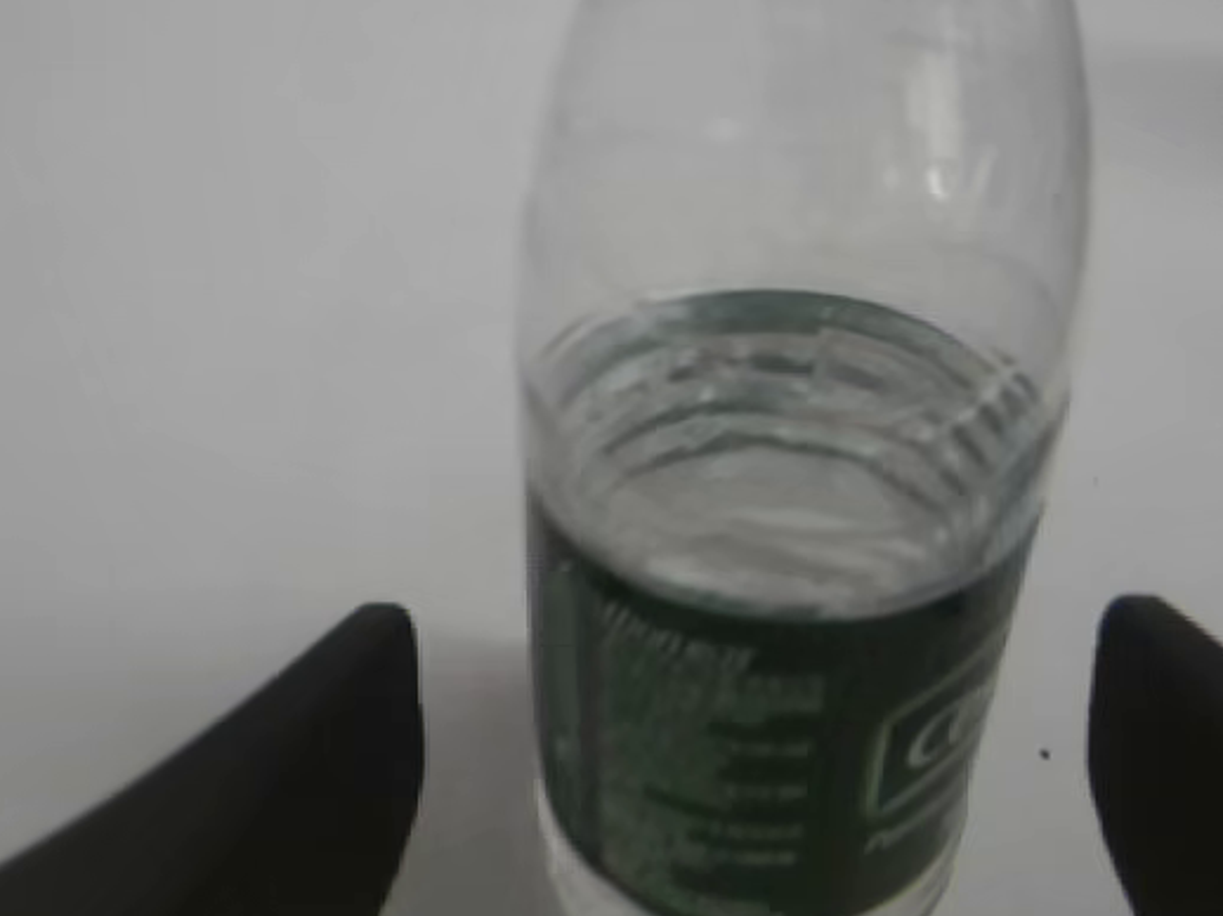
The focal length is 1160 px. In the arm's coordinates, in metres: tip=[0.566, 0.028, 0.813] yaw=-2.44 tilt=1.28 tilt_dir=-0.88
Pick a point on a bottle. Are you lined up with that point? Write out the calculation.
Bottle: at (808, 227)
Spot straight below the gripper: (758, 686)
Error right in the picture ~ 0.021 m
Error up in the picture ~ 0.215 m
Picture right, in the arm's axes = (cos(yaw), sin(yaw)) = (cos(-2.44), sin(-2.44)) = (-0.764, -0.645)
Picture up, in the arm's axes = (-sin(yaw), cos(yaw)) = (0.645, -0.764)
Move = error right * picture right + error up * picture up = 0.021 * (-0.764, -0.645) + 0.215 * (0.645, -0.764) = (0.123, -0.178) m
New position = tip + move = (0.566, 0.028) + (0.123, -0.178) = (0.689, -0.150) m
Length of the move = sqrt(0.123**2 + (-0.178)**2) = 0.216 m
Lined up (within 0.02 m)? 0.216 >= 0.02, so no
